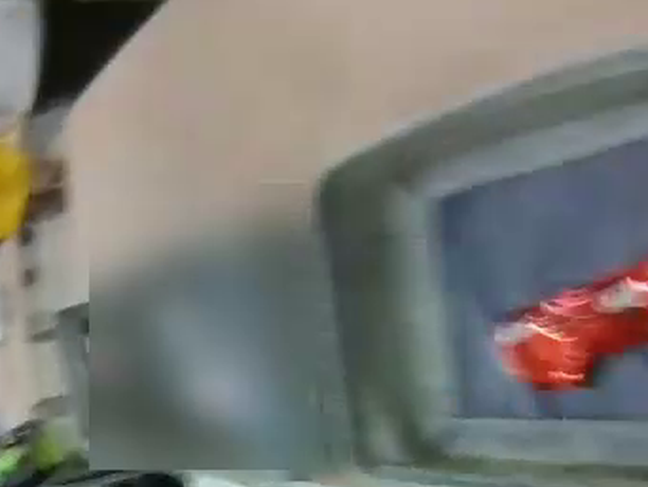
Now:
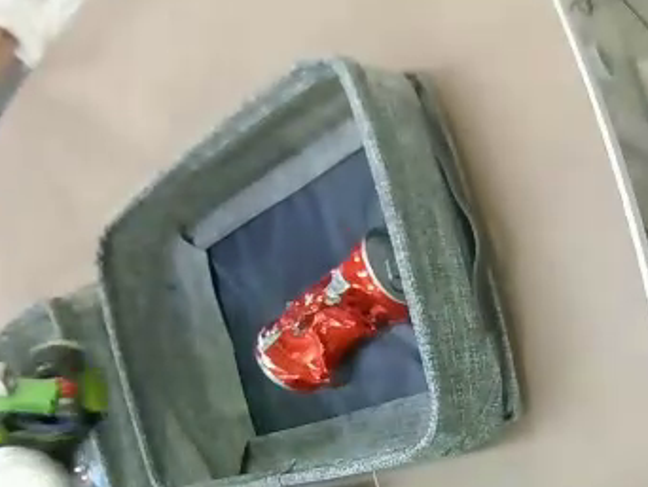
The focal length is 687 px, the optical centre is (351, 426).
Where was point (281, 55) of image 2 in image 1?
[547, 6]
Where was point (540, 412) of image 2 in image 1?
out of view
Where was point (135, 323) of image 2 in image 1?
[343, 276]
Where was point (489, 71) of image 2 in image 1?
out of view
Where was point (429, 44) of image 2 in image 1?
out of view
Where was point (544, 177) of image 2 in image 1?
out of view
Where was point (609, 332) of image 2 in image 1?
out of view
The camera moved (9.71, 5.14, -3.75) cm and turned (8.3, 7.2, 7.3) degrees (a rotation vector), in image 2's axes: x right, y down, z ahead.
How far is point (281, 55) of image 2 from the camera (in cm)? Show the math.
Same point in image 1: (547, 6)
Lens distortion: too large to triangulate
Depth by eye ≈ 45.9 cm
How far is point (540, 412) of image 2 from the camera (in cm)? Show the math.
Same point in image 1: out of view, so can't triangulate
Depth by eye ≈ 38.0 cm
